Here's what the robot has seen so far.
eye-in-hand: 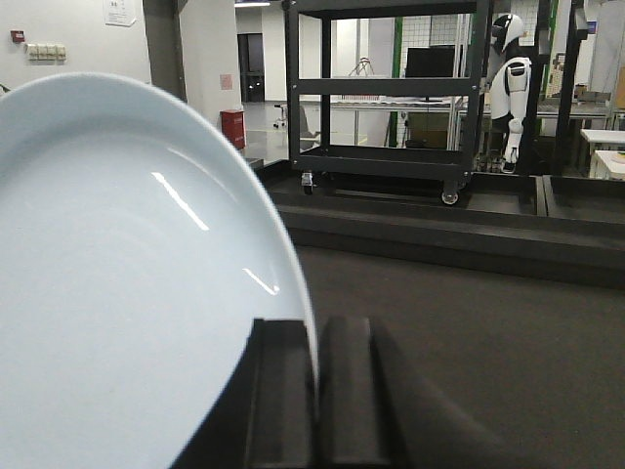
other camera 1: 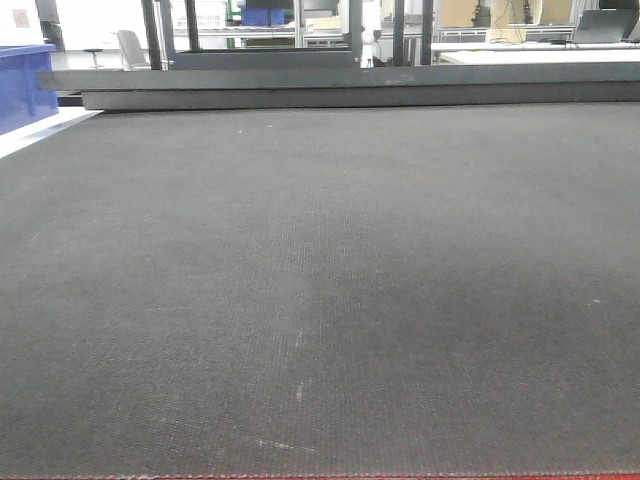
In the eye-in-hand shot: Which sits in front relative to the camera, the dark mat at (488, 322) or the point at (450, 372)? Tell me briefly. The point at (450, 372), it seems.
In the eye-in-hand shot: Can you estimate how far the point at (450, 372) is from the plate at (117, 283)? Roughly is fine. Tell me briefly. Around 24 inches.
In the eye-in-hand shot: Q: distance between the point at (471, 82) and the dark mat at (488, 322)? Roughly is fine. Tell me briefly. Straight line: 42 inches.
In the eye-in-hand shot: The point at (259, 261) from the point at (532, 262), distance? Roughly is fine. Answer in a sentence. I'd say 36 inches.
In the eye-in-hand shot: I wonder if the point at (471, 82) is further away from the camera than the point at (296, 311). Yes.
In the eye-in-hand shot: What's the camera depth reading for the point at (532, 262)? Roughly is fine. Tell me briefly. Estimated at 37 inches.
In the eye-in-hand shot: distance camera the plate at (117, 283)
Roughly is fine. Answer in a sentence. The plate at (117, 283) sits about 6 inches away.
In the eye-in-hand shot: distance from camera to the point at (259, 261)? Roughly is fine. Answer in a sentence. Its depth is about 6 inches.
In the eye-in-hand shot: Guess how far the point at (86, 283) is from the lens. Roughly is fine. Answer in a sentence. The depth is 7 inches.
